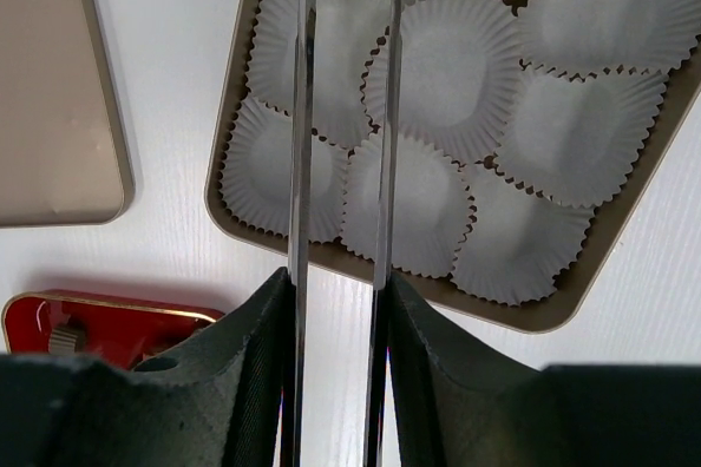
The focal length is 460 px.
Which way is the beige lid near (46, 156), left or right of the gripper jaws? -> left
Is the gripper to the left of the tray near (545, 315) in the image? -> Yes.
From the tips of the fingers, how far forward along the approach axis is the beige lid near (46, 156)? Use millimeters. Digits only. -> 125
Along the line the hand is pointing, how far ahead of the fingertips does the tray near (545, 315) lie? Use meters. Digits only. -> 0.029
